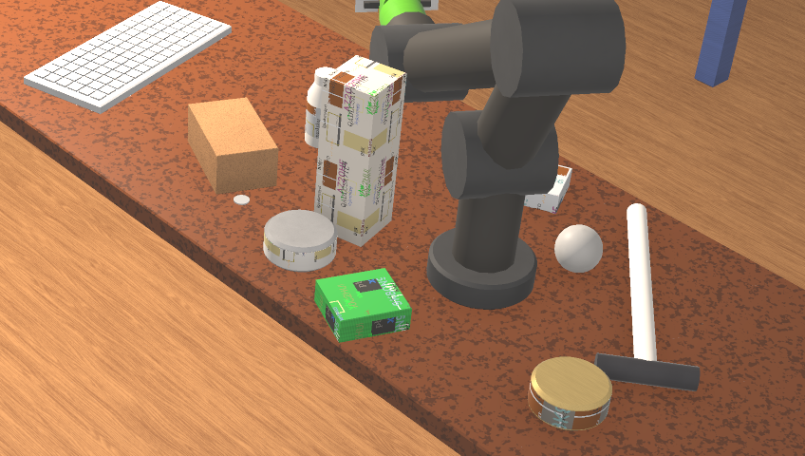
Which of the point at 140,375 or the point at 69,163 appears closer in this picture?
the point at 69,163

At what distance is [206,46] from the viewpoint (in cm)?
212.6

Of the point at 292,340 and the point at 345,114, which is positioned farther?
the point at 292,340

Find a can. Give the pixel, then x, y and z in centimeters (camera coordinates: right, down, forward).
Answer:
(570, 393), at (17.2, 17.0, 151.5)

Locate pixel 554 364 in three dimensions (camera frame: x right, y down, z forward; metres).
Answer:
(0.160, 0.143, 1.552)

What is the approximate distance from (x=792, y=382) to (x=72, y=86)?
1.001 meters

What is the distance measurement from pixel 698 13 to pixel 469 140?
2490 millimetres

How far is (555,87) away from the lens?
141.6 centimetres

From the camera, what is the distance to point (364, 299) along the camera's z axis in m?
1.622

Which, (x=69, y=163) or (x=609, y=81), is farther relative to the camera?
(x=69, y=163)

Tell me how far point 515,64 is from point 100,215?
165.2 centimetres

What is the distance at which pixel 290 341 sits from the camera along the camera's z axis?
8.616ft

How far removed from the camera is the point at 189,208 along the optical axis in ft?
5.876

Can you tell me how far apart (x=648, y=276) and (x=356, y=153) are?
369 mm

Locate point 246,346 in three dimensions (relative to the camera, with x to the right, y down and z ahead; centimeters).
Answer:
(-27.5, 20.8, 260.4)

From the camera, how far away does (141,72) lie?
2.025 m

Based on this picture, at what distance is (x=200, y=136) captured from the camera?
184.9 centimetres

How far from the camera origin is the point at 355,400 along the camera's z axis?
2.512m
